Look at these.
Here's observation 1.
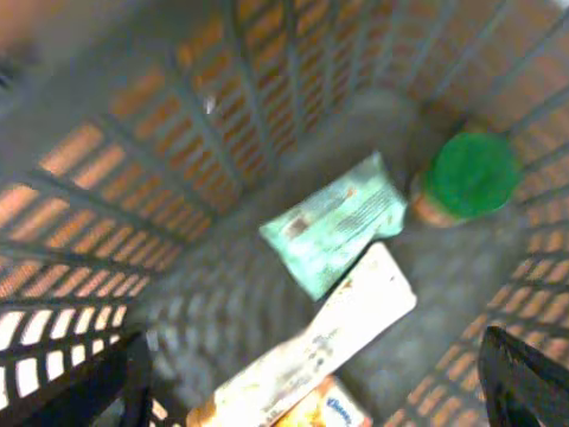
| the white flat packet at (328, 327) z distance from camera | 323mm |
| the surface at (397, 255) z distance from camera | 361mm |
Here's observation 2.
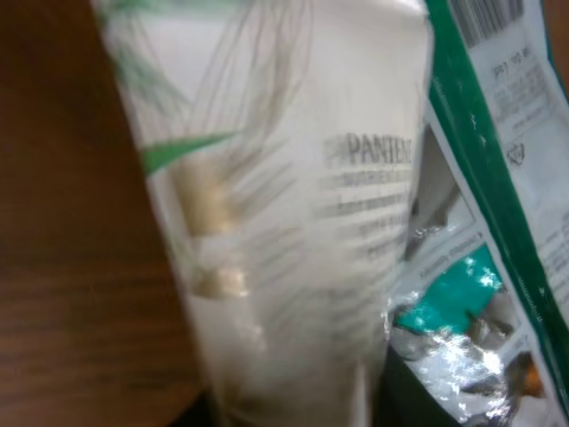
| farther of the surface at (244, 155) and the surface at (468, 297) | The surface at (468, 297) |
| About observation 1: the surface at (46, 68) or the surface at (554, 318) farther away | The surface at (554, 318) |
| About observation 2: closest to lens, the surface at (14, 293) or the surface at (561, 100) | The surface at (14, 293) |
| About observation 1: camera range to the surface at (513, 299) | 312mm |
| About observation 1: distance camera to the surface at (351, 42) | 286mm |
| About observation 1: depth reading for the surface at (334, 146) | 379mm |
